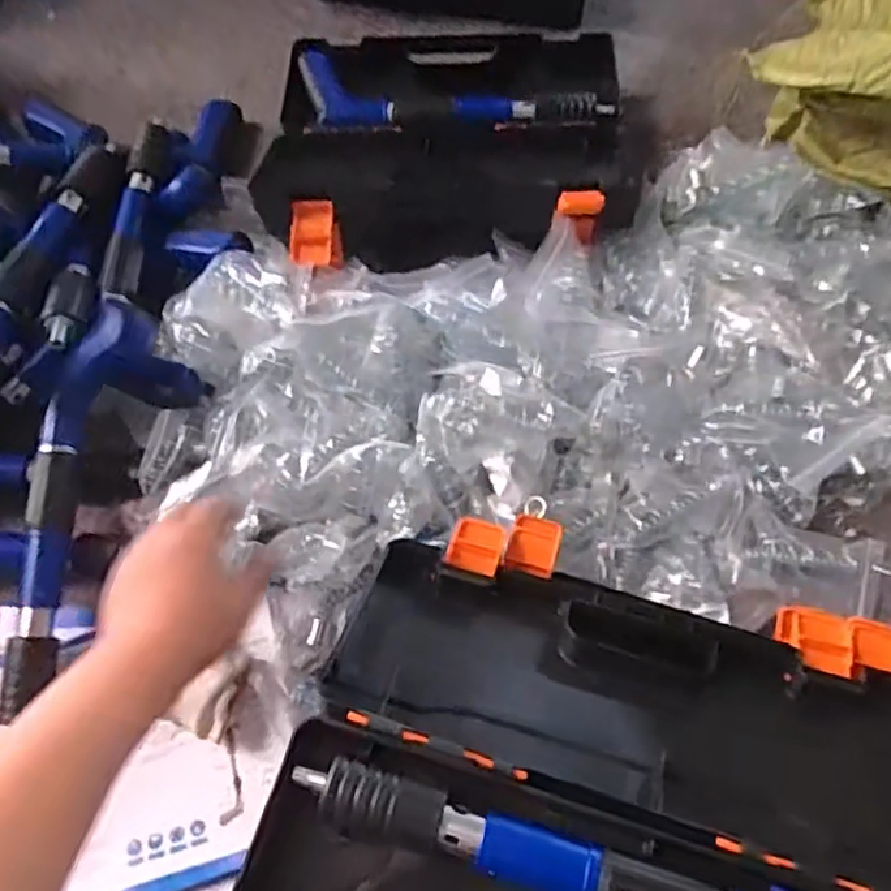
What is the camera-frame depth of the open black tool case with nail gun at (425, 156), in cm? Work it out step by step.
Edge pixels: (248, 186), (641, 174)
Physical size across the line of sight: about 38.1 cm
Apparent size = sqrt((641 - 248)^2 + (186 - 174)^2) = 393 px
Focal length: about 780 px
Distance from the camera = focal length * physical size / apparent size = 780 * 38.1 / 393 = 75.6 cm
